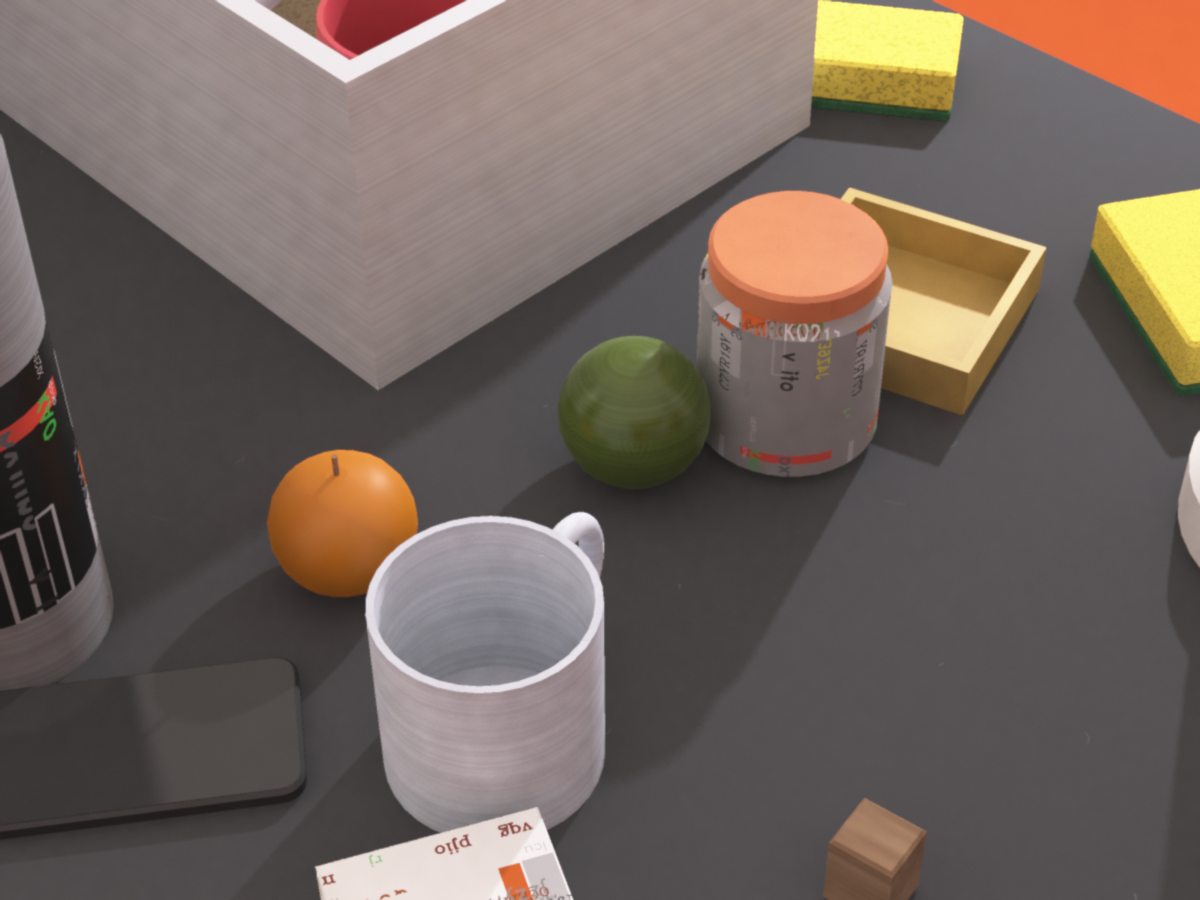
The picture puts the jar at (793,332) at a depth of 0.90 m.
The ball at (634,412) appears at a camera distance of 0.91 m.
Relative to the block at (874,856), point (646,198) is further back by 0.31 m.
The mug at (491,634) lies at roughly 0.86 m from the camera.
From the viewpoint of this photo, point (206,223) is 1.05 m away.
